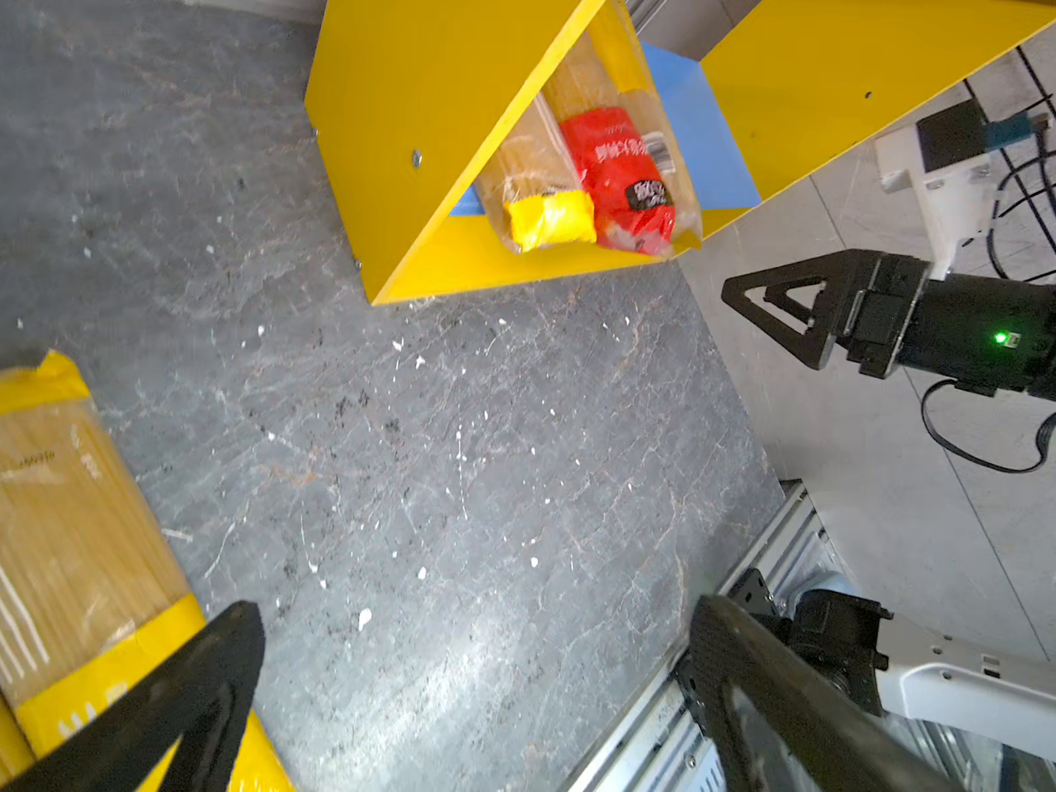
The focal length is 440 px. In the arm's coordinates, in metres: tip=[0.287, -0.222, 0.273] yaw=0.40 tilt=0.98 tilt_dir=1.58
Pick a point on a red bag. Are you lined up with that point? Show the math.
Red bag: pixel (614, 163)
Going straight down, the gripper lands at: (287, 598)
Gap right in the picture ≈ 0.158 m
Gap up in the picture ≈ 0.275 m
Picture right, in the arm's axes = (cos(yaw), sin(yaw)) = (cos(0.40), sin(0.40)) = (0.921, 0.389)
Picture up, in the arm's axes = (-sin(yaw), cos(yaw)) = (-0.389, 0.921)
Move = gap right × picture right + gap up × picture up = 0.158 × (0.921, 0.389) + 0.275 × (-0.389, 0.921) = (0.039, 0.315) m
Target = tip + move = (0.287, -0.222) + (0.039, 0.315) = (0.326, 0.093) m
Distance to move = √(0.039² + 0.315²) = 0.317 m
Lined up (within 0.02 m)? 0.317 ≥ 0.02, so no
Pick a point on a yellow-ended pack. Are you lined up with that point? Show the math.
Yellow-ended pack: pixel (65, 573)
Going straight down, the gripper lands at: (287, 598)
Gap right in the picture ≈ -0.114 m
Gap up in the picture ≈ 0.013 m
Picture right, in the arm's axes = (cos(yaw), sin(yaw)) = (cos(0.40), sin(0.40)) = (0.921, 0.389)
Picture up, in the arm's axes = (-sin(yaw), cos(yaw)) = (-0.389, 0.921)
Move = gap right × picture right + gap up × picture up = -0.114 × (0.921, 0.389) + 0.013 × (-0.389, 0.921) = (-0.110, -0.032) m
Target = tip + move = (0.287, -0.222) + (-0.110, -0.032) = (0.177, -0.254) m
Distance to move = √((-0.110)² + (-0.032)²) = 0.115 m
Lined up (within 0.02 m)? 0.115 ≥ 0.02, so no
